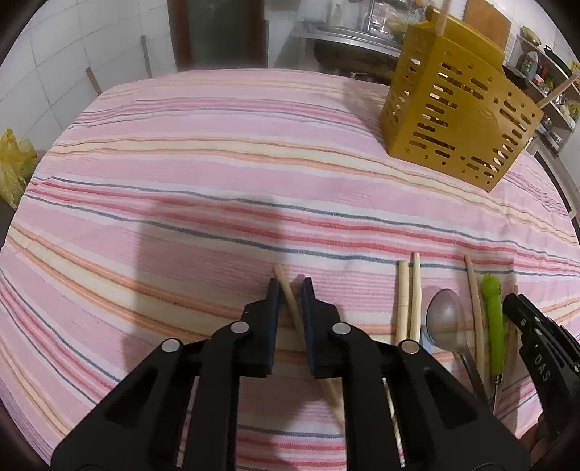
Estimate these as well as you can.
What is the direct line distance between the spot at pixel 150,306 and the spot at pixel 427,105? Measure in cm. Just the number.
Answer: 24.6
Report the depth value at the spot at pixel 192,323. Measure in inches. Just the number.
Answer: 4.2
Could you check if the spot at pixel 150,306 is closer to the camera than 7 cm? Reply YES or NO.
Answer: NO
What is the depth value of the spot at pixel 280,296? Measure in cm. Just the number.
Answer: 11.6
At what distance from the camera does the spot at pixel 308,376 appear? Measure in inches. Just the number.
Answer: 3.8
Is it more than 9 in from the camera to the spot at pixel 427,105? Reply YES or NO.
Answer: NO
